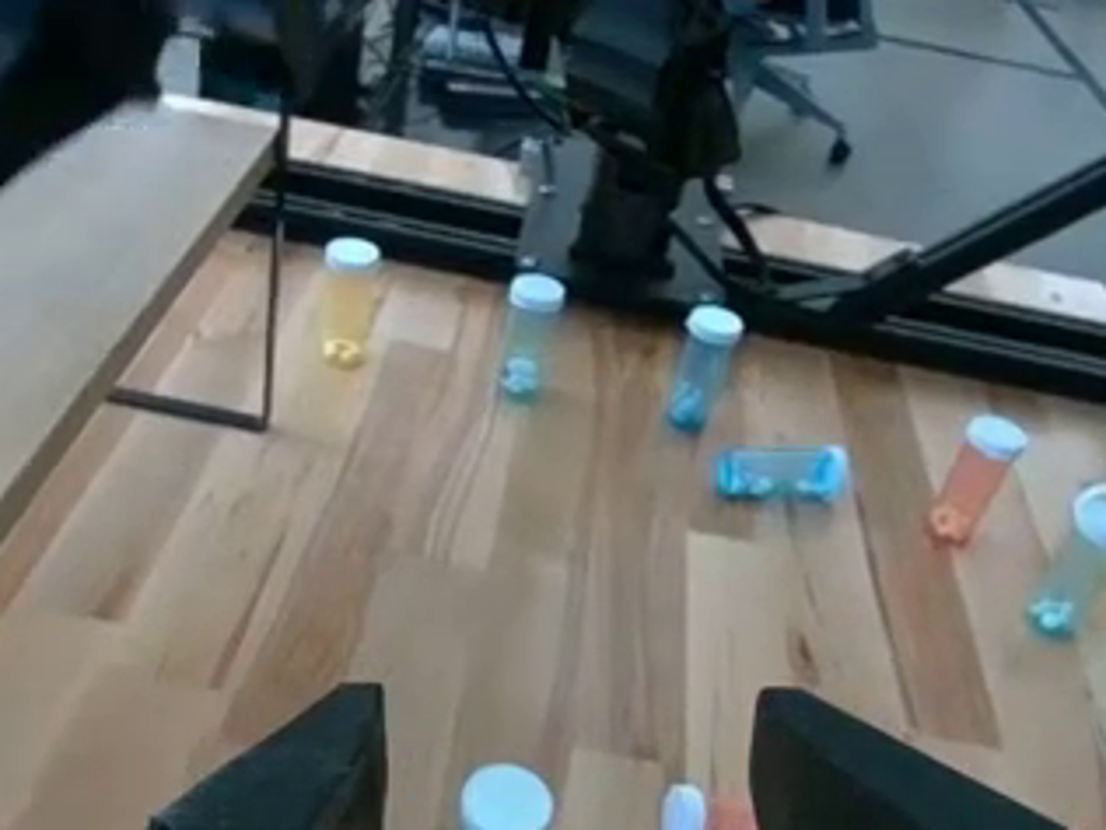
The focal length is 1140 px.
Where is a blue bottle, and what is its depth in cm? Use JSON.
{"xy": [715, 327], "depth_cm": 56.4}
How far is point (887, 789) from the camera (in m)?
0.082
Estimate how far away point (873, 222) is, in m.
2.838
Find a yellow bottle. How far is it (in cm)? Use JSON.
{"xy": [351, 257], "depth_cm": 56.4}
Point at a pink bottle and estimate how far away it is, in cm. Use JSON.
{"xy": [995, 443], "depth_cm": 52.4}
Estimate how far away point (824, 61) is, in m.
3.831
